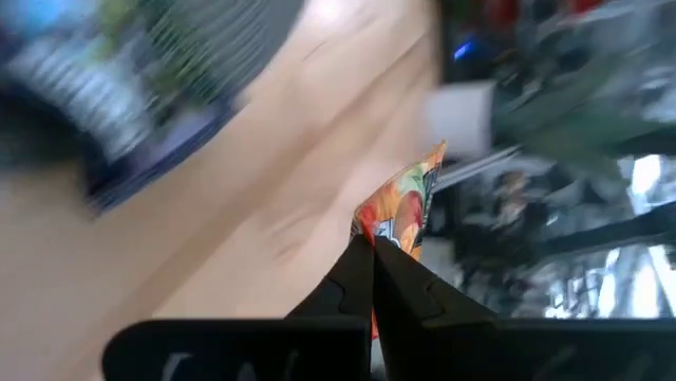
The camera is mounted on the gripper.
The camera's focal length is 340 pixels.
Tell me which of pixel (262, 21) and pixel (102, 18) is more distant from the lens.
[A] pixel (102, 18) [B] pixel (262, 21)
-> [B]
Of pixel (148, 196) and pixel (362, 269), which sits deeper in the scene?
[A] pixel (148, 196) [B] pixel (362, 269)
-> [A]
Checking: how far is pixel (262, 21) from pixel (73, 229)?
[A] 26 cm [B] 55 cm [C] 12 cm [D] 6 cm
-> [C]
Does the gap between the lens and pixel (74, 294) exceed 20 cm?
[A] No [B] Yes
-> [A]
